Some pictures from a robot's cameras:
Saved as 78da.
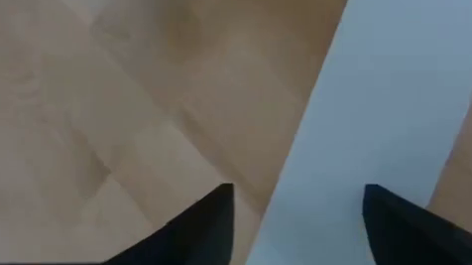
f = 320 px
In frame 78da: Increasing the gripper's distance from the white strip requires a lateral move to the left.
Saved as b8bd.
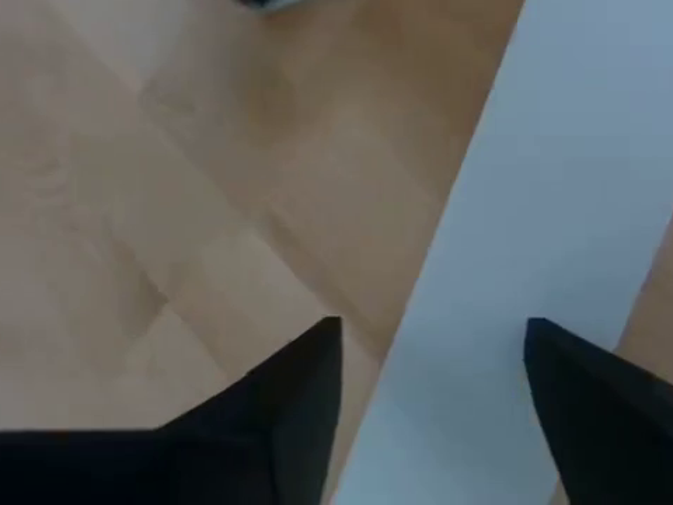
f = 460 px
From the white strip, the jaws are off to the left as seen in the photo.
